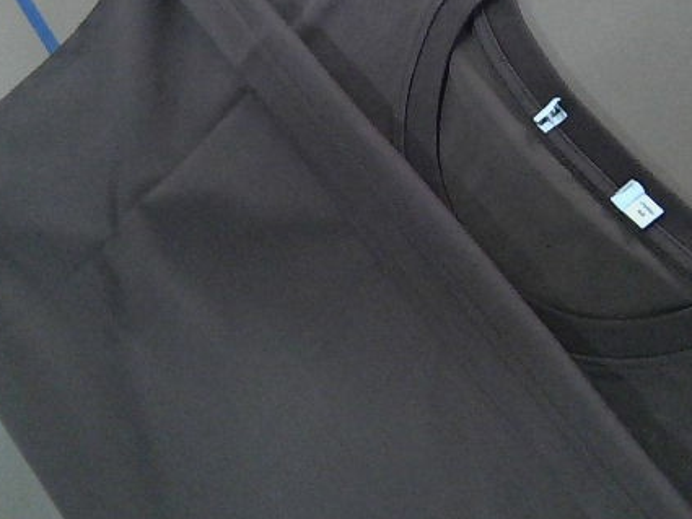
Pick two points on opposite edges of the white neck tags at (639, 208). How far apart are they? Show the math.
Actual span ≈ 1.9 cm
Opposite edges: (620, 189), (654, 222)
Apparent span = √((654 - 620)² + (222 - 189)²) = 47 px
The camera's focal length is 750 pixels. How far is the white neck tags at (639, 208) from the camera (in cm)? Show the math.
Distance from the camera = focal length × actual span / apparent span = 750 × 1.9 / 47 = 30.3 cm
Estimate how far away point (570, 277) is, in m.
0.326
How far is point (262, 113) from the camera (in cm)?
39.1
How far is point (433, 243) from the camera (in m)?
0.352
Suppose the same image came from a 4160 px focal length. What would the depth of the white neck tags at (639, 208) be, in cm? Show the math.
Distance from the camera = focal length × actual span / apparent span = 4160 × 1.9 / 47 = 168.2 cm
